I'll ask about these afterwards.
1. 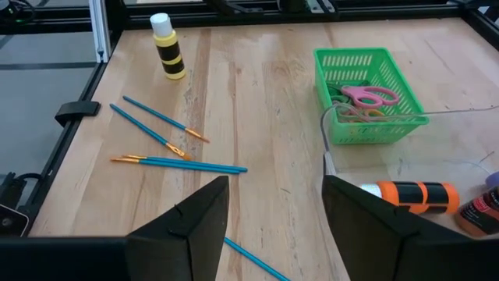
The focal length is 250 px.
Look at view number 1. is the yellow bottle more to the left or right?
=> left
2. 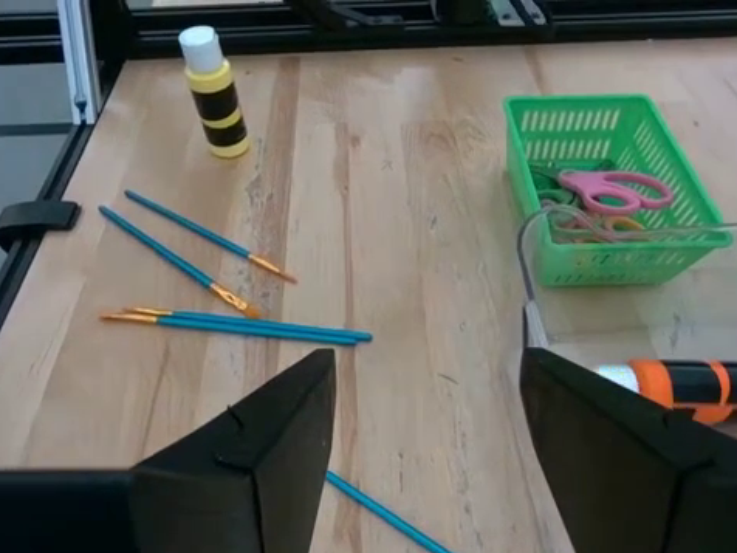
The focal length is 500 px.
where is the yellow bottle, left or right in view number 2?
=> left
